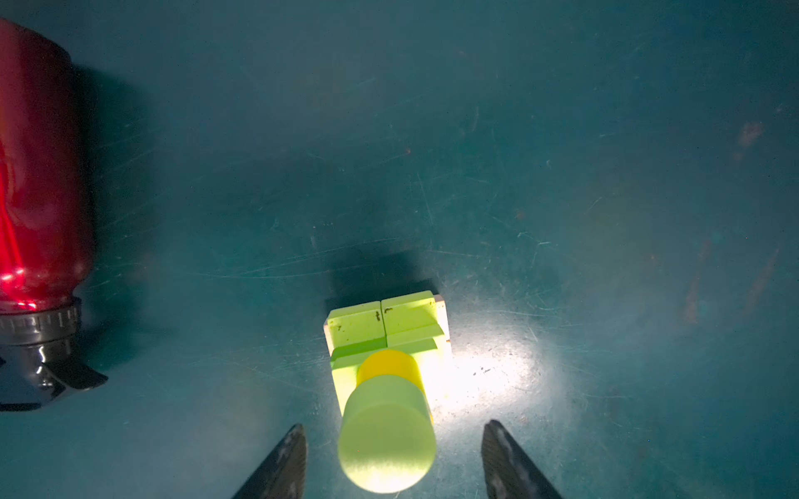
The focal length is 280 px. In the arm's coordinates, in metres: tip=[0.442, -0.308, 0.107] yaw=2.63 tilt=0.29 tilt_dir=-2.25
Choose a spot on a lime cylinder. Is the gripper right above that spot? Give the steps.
Lime cylinder: at (387, 440)
Going straight down, the gripper lands at: (393, 430)
Error right in the image ≈ -0.002 m
Error up in the image ≈ 0.000 m
Image right, in the arm's axes = (cos(yaw), sin(yaw)) = (cos(2.63), sin(2.63)) = (-0.872, 0.490)
Image up, in the arm's axes = (-sin(yaw), cos(yaw)) = (-0.490, -0.872)
Move = error right × image right + error up × image up = -0.002 × (-0.872, 0.490) + 0.000 × (-0.490, -0.872) = (0.002, -0.001) m
New position = tip + move = (0.442, -0.308) + (0.002, -0.001) = (0.444, -0.309) m
Distance to move = √(0.002² + (-0.001)²) = 0.002 m
Lined up (within 0.02 m)? 0.002 < 0.02, so yes
